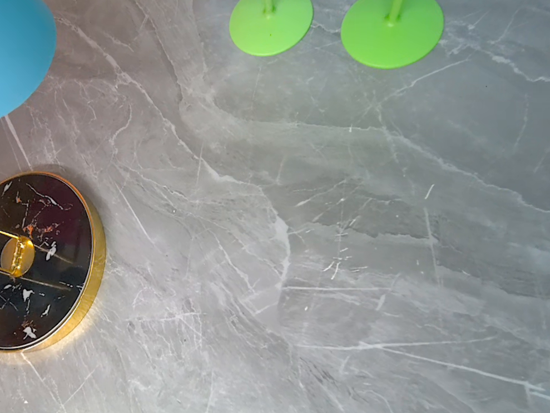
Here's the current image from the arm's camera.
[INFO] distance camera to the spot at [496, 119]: 0.331 m
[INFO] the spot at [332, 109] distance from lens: 0.339 m
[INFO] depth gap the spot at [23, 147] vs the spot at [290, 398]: 0.071 m
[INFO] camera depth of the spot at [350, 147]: 0.328 m
